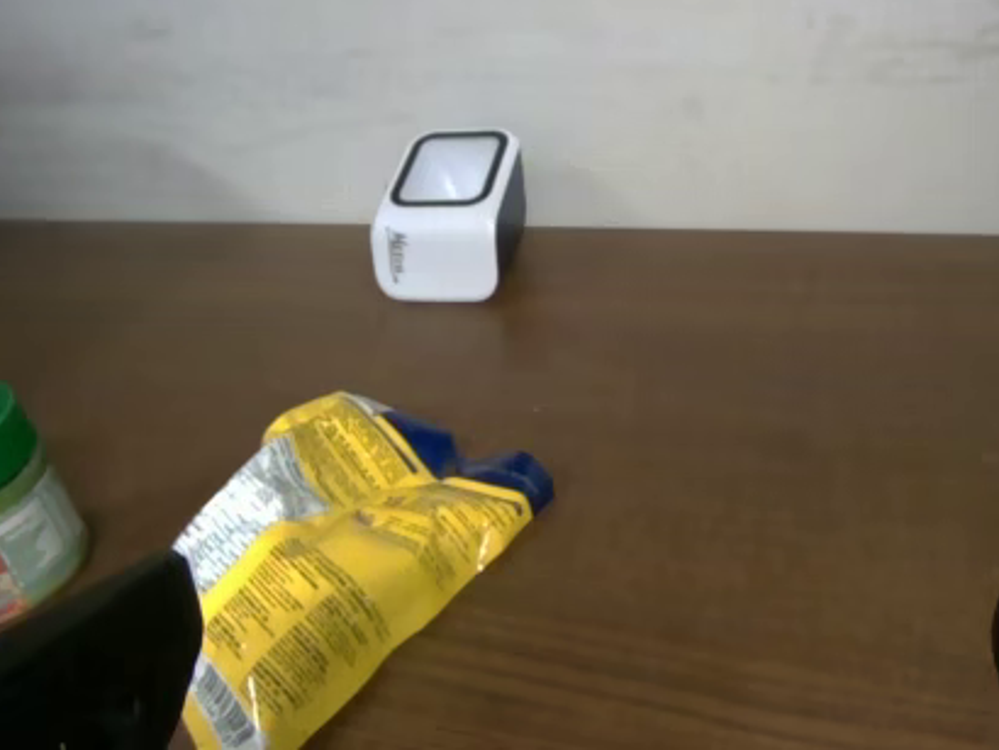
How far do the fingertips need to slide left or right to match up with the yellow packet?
left: 9.6 centimeters
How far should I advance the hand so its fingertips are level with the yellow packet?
18.2 centimeters
